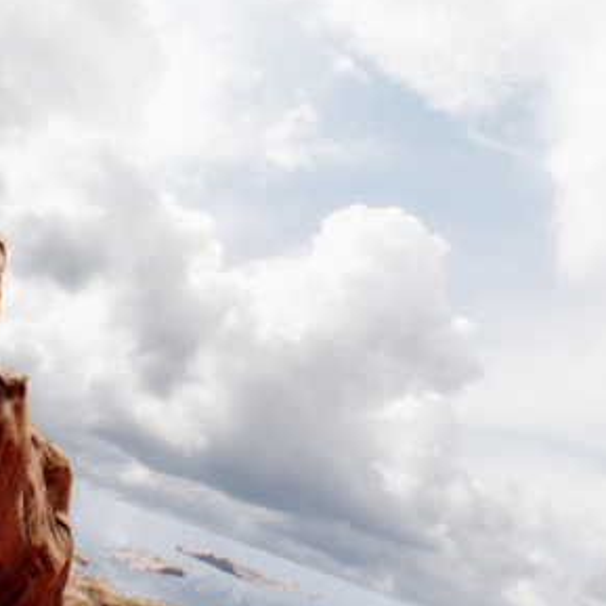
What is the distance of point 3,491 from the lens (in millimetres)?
12091

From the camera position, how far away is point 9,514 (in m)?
12.9

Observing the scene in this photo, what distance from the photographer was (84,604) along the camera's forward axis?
1836 cm

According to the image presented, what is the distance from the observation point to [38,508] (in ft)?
50.8

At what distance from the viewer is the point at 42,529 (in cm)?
1546

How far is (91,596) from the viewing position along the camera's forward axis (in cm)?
2003
